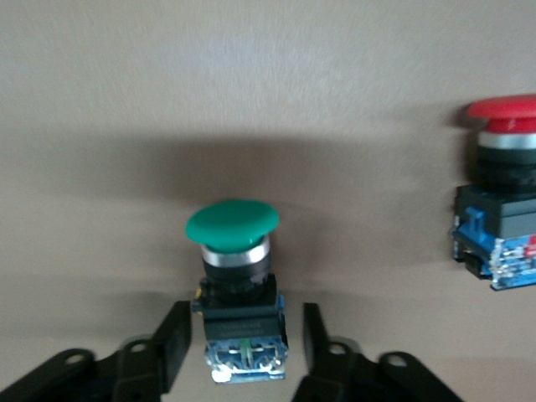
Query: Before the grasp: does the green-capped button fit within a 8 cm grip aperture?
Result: Yes
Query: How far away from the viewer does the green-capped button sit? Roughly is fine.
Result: About 13 cm
